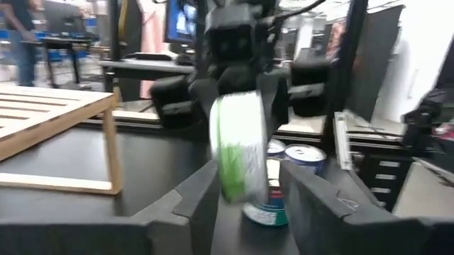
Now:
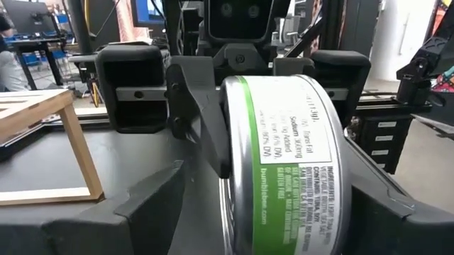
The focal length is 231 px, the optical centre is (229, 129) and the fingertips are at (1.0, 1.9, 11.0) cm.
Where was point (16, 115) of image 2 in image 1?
[75, 111]
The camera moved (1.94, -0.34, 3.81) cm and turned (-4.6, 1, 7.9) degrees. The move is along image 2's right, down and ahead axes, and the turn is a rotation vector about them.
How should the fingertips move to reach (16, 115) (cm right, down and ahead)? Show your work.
Match in image 1: (75, 111)
Lens distortion: small
With the camera's turn undone = (75, 111) rotated by (4.6, -1, -7.9) degrees = (66, 114)
Disparity in x = 66 − 16 = 50 px
Pixels from centre = 66 − 229 = -163 px
Depth = (focal length × move right − pixels from centre × move ahead) / disparity = (231 × 1.94 − (-163) × 3.81) / 50 = (448.14 − (-621.03)) / 50 = 1069.17 / 50 = 21.4 cm
Right of the camera ≈ -20.0 cm
Down from the camera ≈ -1.4 cm
Offset = (right, down, depth) − fingertips = (-20.0, -1.4, 21.4) − (1.0, 1.9, 11.0) = (-21.0, -3.3, 10.4) cm
Between the fingers? no
